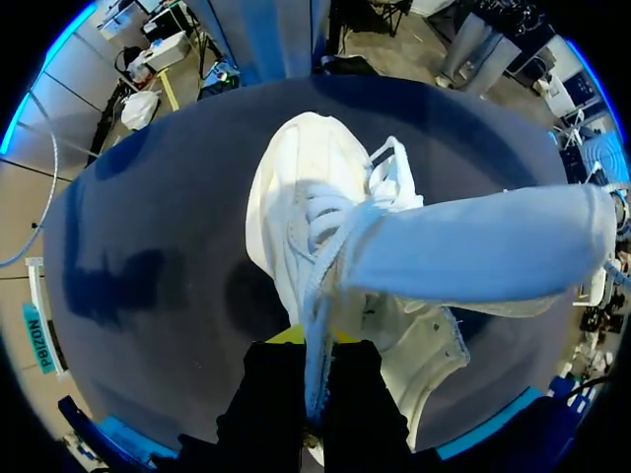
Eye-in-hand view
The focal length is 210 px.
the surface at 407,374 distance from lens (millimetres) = 166
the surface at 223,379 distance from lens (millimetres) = 201
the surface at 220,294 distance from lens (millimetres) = 206
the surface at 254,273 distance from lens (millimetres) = 206
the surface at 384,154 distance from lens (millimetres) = 207
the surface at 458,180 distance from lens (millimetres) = 208
